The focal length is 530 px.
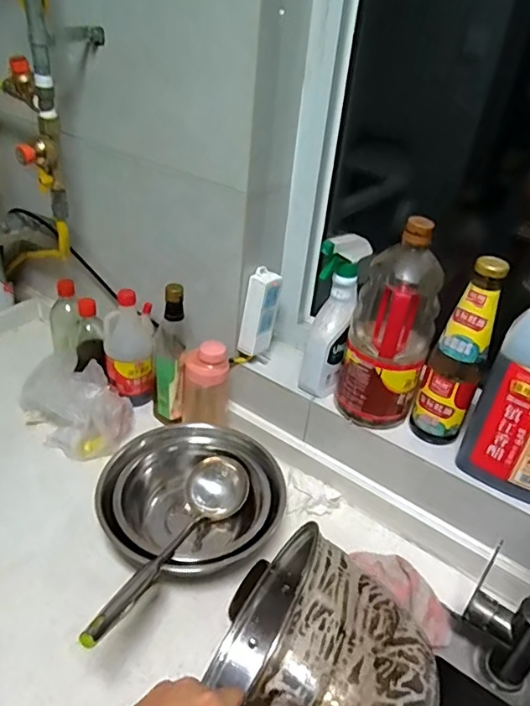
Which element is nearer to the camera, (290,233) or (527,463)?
(527,463)

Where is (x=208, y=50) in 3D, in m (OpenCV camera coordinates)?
(-0.076, -0.407, 0.714)

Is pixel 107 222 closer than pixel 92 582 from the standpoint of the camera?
No

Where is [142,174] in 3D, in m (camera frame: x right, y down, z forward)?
(-0.207, -0.300, 0.893)

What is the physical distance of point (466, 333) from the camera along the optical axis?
0.660 metres

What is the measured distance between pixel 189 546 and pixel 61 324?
0.476 m

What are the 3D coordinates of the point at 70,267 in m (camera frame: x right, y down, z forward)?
(-0.353, -0.154, 0.961)

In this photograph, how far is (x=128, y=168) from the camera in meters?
0.898

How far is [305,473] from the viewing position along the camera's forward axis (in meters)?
0.838

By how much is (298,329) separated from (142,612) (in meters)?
0.485

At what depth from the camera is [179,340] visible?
862 mm

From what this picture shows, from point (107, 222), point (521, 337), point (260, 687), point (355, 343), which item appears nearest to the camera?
point (260, 687)

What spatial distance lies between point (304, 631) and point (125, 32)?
799 mm

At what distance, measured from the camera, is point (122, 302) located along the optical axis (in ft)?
2.812

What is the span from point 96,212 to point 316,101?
0.451 meters

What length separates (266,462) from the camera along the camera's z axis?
0.747m

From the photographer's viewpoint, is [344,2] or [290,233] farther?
[290,233]

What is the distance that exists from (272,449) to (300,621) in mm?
468

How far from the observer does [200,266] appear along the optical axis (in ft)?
2.833

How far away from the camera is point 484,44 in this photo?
2099mm

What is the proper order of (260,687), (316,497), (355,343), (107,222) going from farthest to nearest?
1. (107,222)
2. (316,497)
3. (355,343)
4. (260,687)

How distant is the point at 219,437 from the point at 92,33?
608mm

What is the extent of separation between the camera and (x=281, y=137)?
75.9 cm
